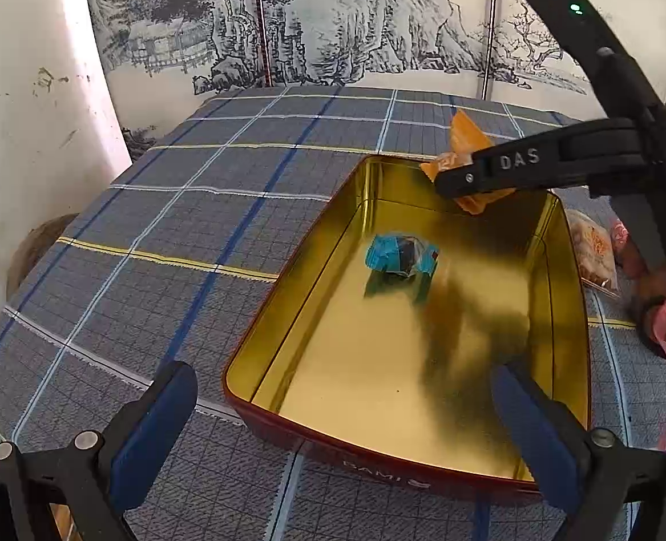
depth reading for the surface at <146, 241>: 30.7 centimeters
the gold tin seen at <570, 274> camera distance: 19.6 centimeters
camera depth of the surface at <574, 379>: 15.2 centimeters
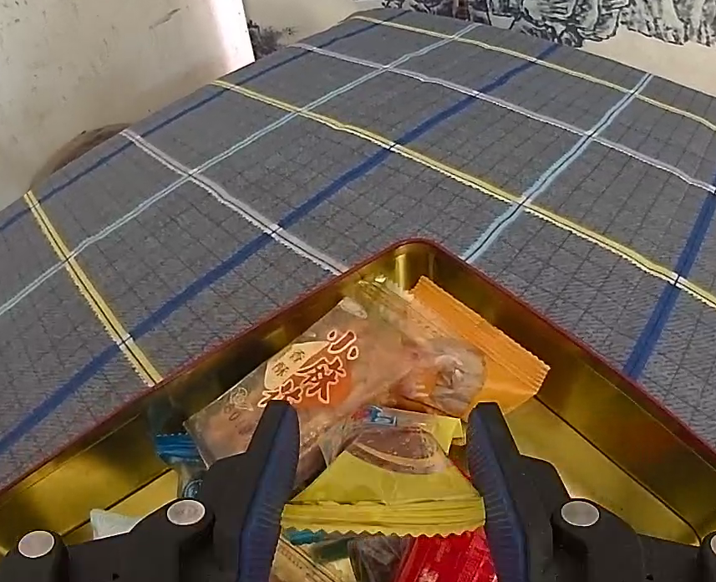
depth reading for the surface at <111, 19>: 79.6 centimeters
the surface at <356, 409> camera distance: 16.1 centimeters
camera depth of the yellow snack packet seen at <386, 480>: 10.6 centimeters
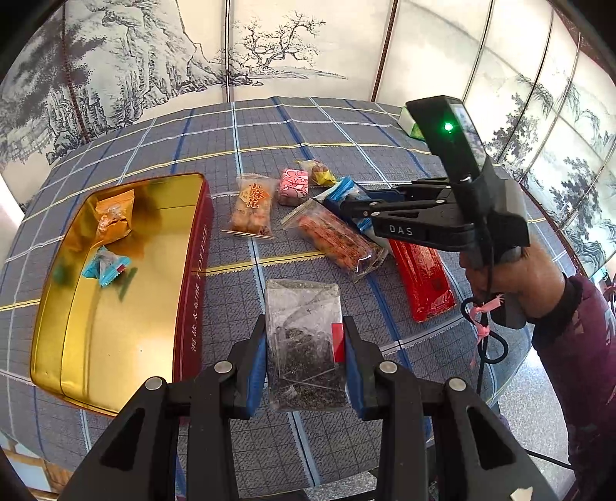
depth reading for the orange wrapped snack seen at <114, 221>: 19.8 centimeters
the toffee tin seen at <193, 293> camera distance: 16.8 centimeters
camera depth of the surface at <297, 89>: 60.6 centimeters
